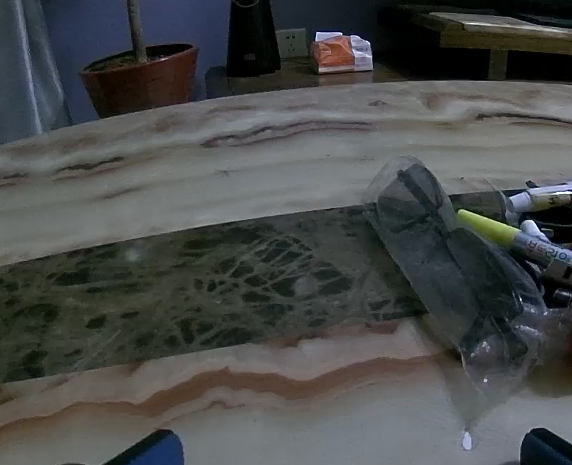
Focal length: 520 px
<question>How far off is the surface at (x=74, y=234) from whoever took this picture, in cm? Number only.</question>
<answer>29.4</answer>
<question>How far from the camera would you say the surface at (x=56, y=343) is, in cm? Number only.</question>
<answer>20.7</answer>
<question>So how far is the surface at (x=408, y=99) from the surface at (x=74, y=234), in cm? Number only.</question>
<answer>33.2</answer>
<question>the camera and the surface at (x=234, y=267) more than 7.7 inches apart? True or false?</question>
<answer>True</answer>
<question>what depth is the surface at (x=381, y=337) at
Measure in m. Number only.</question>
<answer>0.194</answer>
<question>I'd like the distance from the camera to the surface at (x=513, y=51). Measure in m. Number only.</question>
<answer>1.098</answer>
